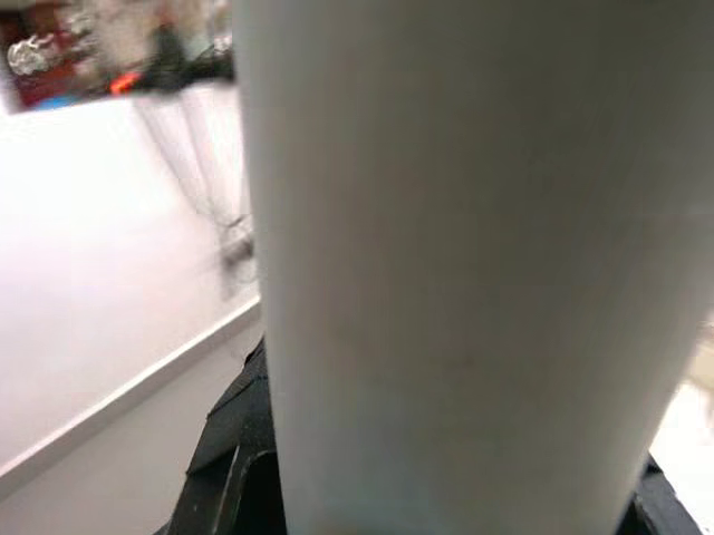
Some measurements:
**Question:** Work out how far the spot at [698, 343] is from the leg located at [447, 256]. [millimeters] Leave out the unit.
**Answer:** 37

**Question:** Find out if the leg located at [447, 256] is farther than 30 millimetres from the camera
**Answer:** Yep.

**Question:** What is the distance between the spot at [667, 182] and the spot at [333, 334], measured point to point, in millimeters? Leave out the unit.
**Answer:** 37

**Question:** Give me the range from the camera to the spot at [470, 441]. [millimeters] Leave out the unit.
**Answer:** 54

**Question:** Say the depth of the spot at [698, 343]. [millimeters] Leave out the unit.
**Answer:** 56

